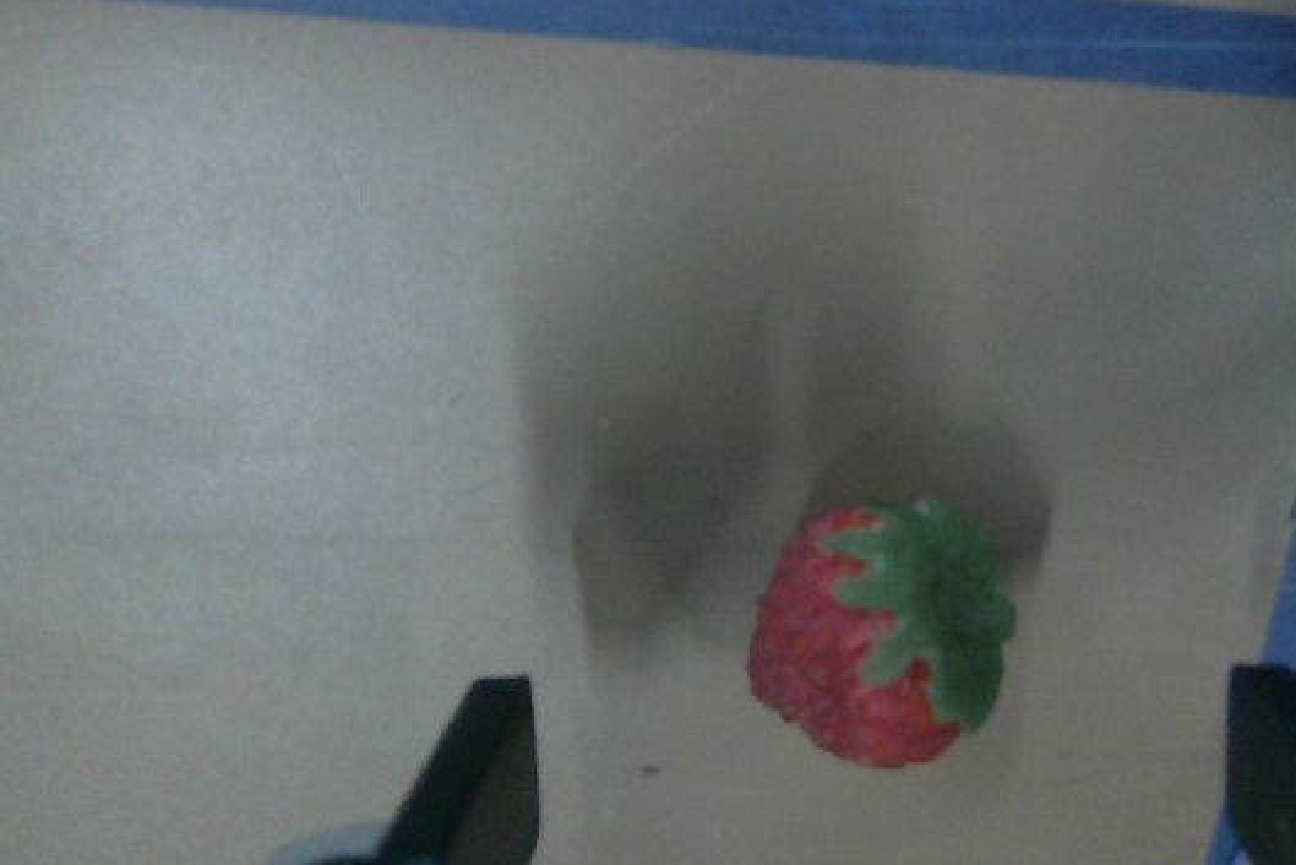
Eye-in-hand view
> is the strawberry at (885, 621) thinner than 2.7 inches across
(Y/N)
Y
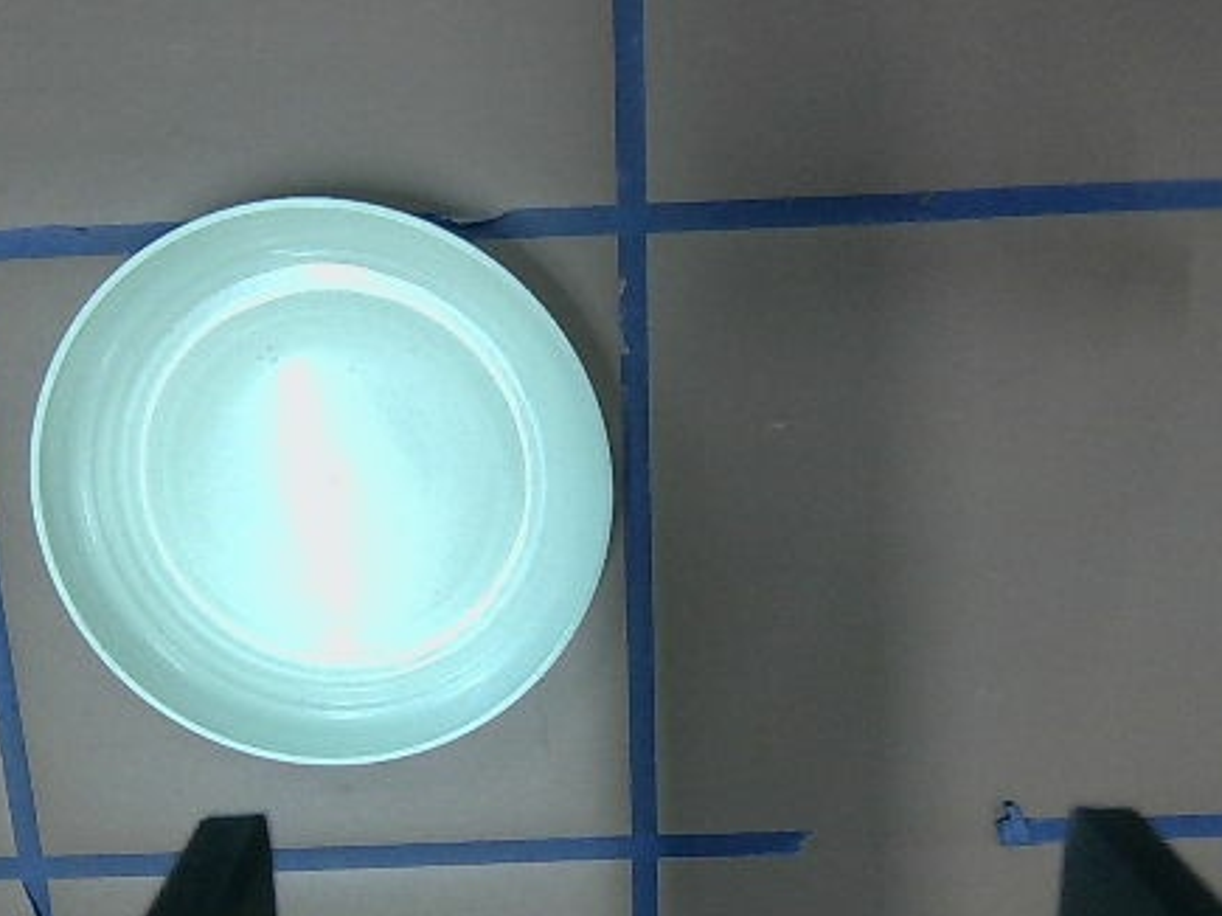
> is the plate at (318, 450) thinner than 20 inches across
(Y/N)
Y
